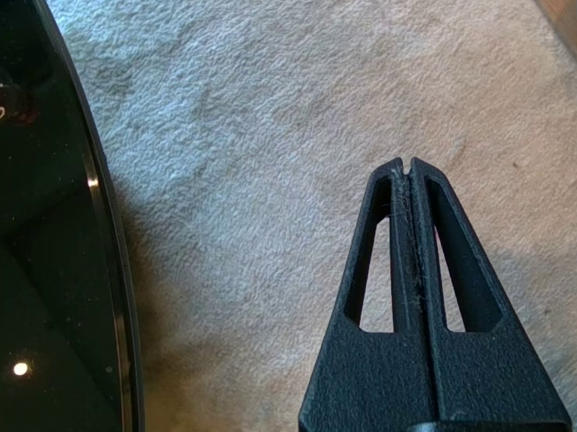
Estimate the distance between the camera and the point at (224, 0). In mm, please. -> 662 mm.
What's the distance to the point at (275, 181) from the camera position in mm? -> 647 mm.
The point at (126, 144) and the point at (224, 0): distance in mm? -> 222 mm.
Could you work out the distance between the point at (358, 90) and the point at (275, 181) in mm? -> 156 mm.
Please tell me the depth of the point at (207, 33) as seen from the camera. In mm, please. -> 664 mm.
Distance from the point at (197, 322) to the point at (207, 33) in mm? -> 364 mm.
The point at (126, 144) — depth in mm? -> 674 mm.
Compute the depth of the point at (197, 322) in camera coordinates. In mm, please. -> 656 mm.
